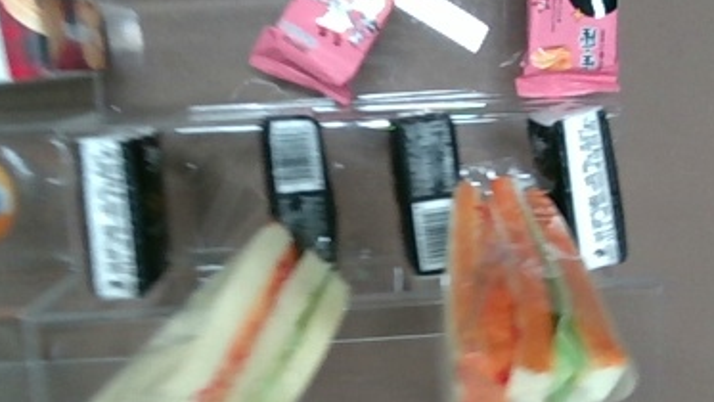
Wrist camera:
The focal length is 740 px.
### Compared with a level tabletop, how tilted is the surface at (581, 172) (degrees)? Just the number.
2

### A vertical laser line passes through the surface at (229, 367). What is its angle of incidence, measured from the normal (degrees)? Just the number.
46

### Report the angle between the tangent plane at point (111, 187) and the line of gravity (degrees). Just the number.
80

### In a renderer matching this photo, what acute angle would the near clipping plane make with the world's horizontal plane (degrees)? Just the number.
8

